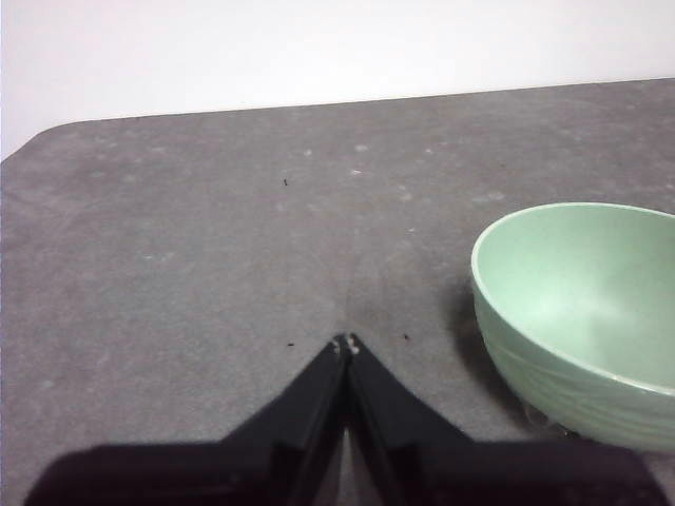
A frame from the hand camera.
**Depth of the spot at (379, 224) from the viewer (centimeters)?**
44.1 cm.

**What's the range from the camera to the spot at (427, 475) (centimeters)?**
5.3 cm.

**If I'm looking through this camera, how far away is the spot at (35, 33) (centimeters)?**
68.2 cm.

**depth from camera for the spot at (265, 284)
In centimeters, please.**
37.0 cm.

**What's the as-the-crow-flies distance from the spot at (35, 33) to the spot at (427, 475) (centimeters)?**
84.6 cm.

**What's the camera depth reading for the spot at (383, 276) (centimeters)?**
37.2 cm.

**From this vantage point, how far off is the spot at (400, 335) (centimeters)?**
31.6 cm.

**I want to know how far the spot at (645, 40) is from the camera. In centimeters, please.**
78.4 cm.

